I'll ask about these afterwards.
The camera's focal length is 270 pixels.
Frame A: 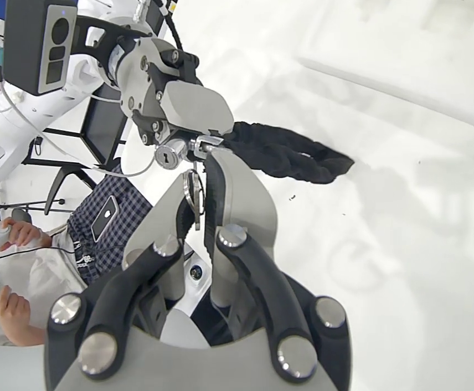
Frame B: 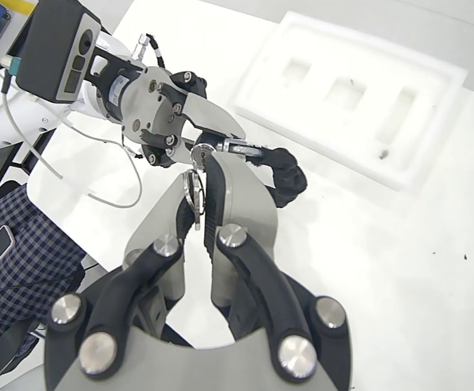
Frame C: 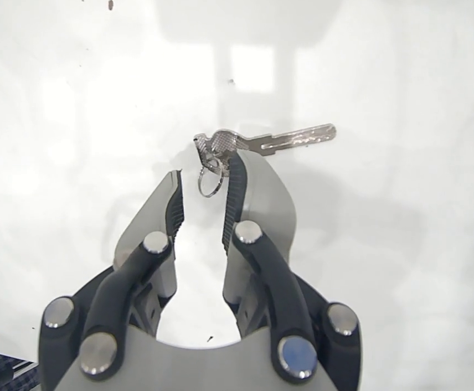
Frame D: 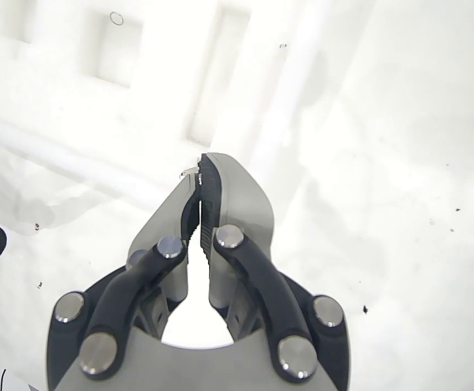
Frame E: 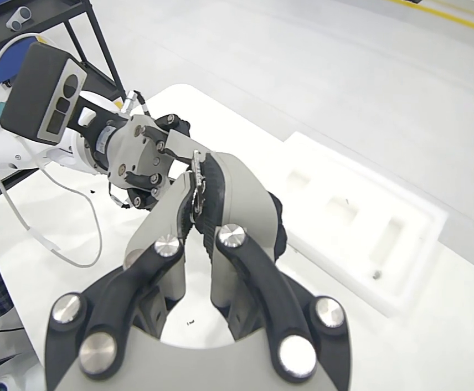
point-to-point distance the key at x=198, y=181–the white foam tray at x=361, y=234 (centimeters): 41.9
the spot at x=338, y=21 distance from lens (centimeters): 222.4
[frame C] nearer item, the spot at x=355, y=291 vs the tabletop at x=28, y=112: tabletop at x=28, y=112
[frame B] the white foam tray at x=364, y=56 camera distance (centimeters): 43.6
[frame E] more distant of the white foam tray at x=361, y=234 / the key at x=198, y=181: white foam tray
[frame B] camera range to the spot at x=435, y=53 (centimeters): 103.7
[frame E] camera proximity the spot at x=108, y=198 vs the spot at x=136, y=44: spot at x=108, y=198
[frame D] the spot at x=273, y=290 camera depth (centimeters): 7.5
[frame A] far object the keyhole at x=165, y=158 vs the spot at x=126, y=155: spot at x=126, y=155
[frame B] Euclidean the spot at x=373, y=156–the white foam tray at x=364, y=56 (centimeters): 17.4
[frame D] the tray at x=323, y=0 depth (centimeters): 15.1
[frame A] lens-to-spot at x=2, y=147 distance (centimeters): 33.9
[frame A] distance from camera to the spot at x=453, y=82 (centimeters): 29.4
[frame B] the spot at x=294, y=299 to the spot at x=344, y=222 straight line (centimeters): 41.1
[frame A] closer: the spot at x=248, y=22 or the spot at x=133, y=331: spot at x=133, y=331
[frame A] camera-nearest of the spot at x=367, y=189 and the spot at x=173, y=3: spot at x=367, y=189
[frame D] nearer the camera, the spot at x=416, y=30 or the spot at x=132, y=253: spot at x=132, y=253
